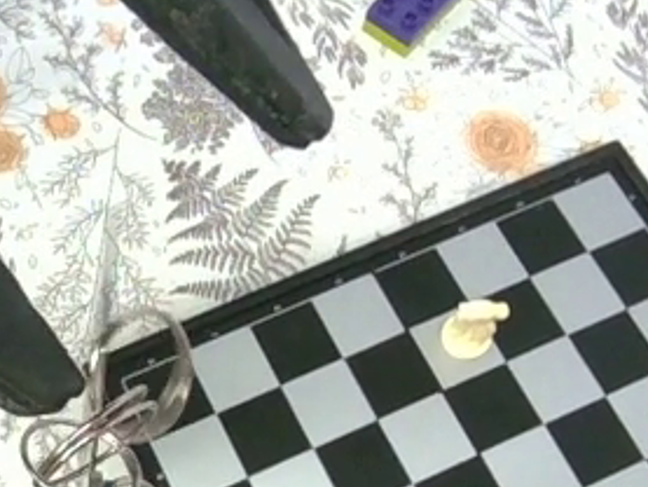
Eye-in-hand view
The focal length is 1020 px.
Of pixel (x=125, y=83) and pixel (x=207, y=312), the shallower in depth is pixel (x=207, y=312).
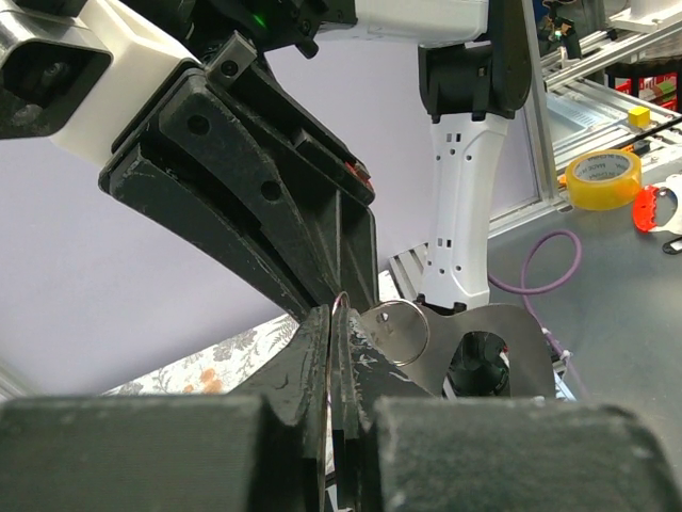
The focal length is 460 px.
Of pixel (x=63, y=222) and pixel (x=113, y=380), the shallower in depth is pixel (x=63, y=222).
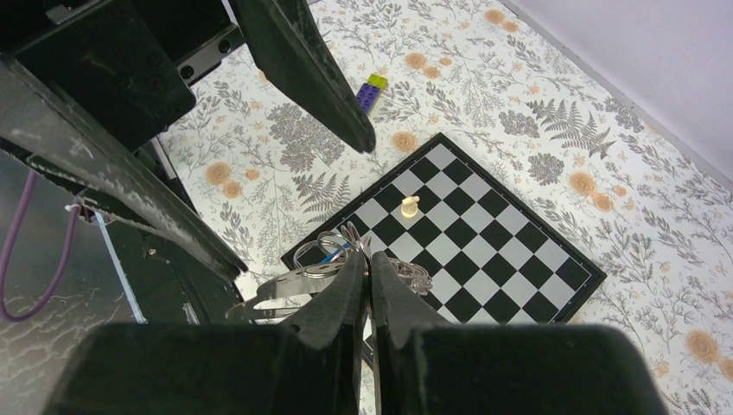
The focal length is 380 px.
Of pixel (x=172, y=311) and pixel (x=241, y=81), the shallower in depth is pixel (x=172, y=311).
